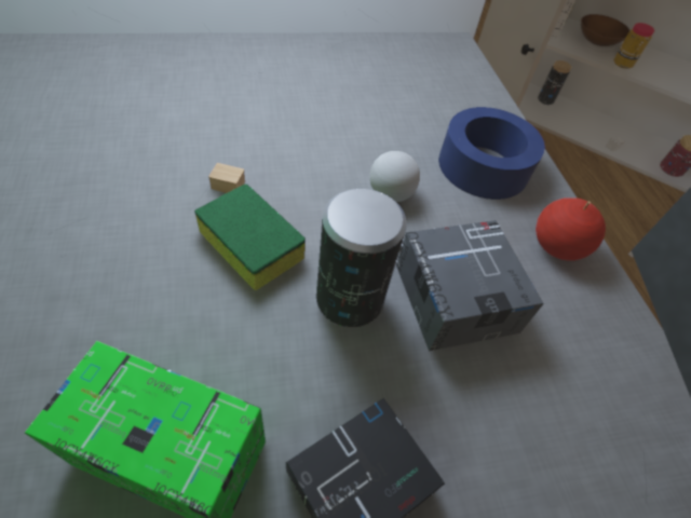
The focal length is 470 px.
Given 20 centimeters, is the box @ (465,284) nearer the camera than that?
No

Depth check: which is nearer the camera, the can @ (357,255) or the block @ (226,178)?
The can

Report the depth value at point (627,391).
Approx. 42.9 centimeters

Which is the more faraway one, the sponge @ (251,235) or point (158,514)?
The sponge @ (251,235)

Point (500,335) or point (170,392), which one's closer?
Point (170,392)

